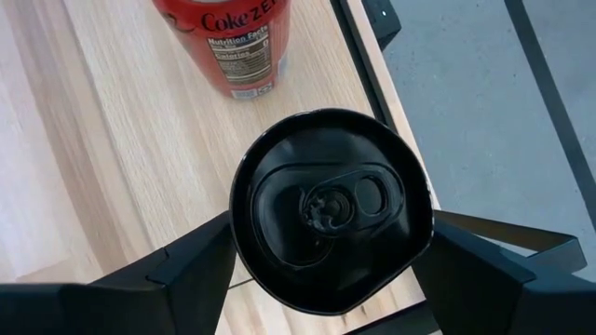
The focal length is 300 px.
Q: How far into the scene is the red can, counting from the camera? Use cm. No need to be exact.
A: 13 cm
Q: How far does the red can sit to either side of the jaws? Use cm. No need to be exact.
A: 4 cm left
Q: Camera frame question: should the TCP go up or down to point at the red can?
A: up
